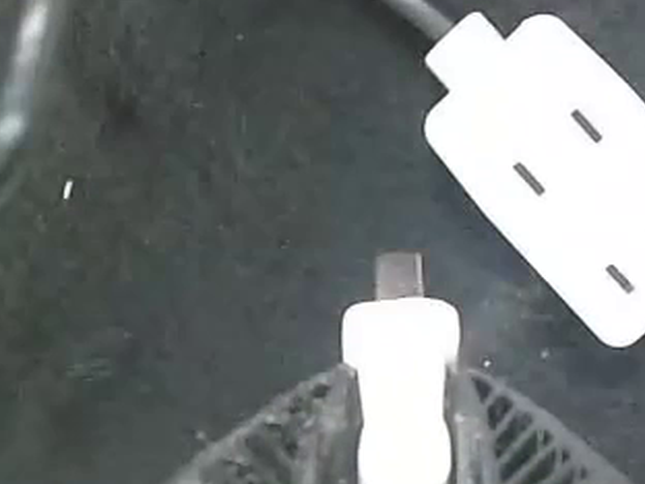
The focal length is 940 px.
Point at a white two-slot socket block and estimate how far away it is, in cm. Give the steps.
Pixel: (548, 137)
Opposite edges: (499, 227), (641, 101)
Span in pixels = √((641 − 499)² + (227 − 101)²) = 190 px
True span ≈ 3.0 cm
Depth = focal length × true span ÷ span in pixels = 940 × 3.0 ÷ 190 = 14.8 cm
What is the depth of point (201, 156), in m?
0.16
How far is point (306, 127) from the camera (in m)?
0.16
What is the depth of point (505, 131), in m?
0.15
